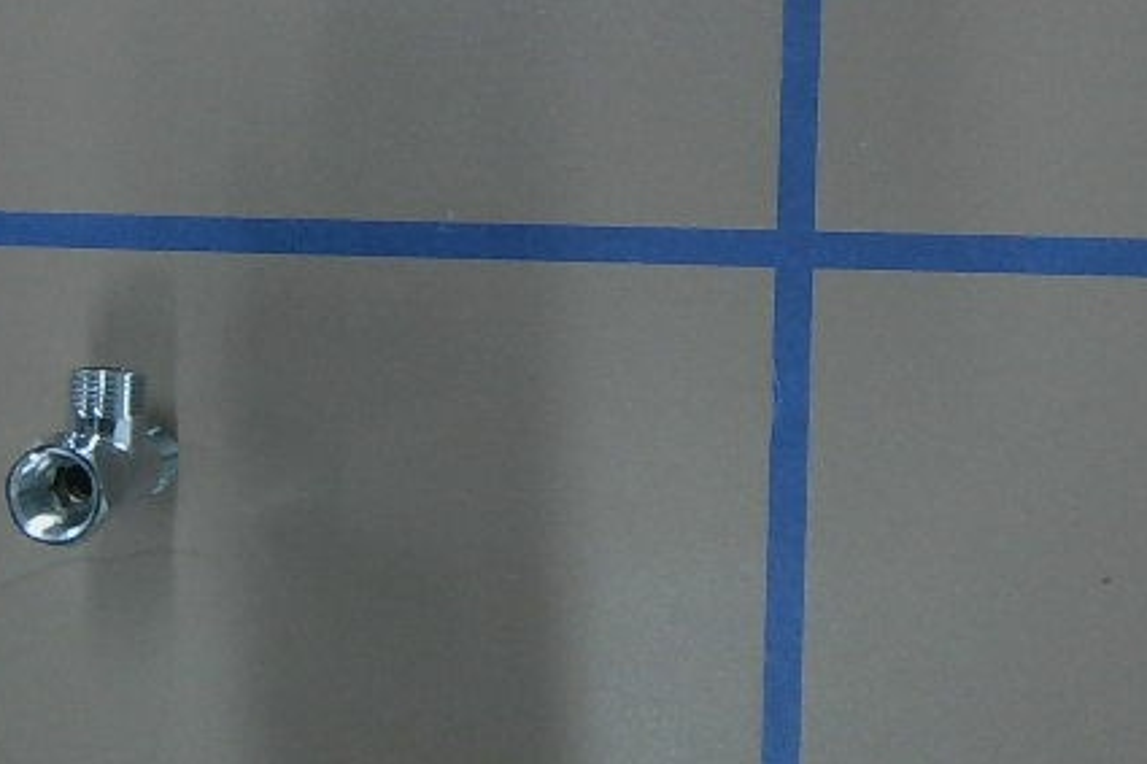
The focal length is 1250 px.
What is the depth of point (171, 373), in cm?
35.7
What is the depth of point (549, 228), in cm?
34.6
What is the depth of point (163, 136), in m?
0.358
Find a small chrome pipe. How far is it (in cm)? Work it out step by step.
Pixel: (112, 460)
Edge pixels: (8, 496), (141, 418)
Span in the image = sqrt((141 - 8)^2 + (496 - 418)^2) = 154 px
Actual span ≈ 3.9 cm
Depth = focal length * actual span / span in the image = 1250 * 3.9 / 154 = 31.7 cm
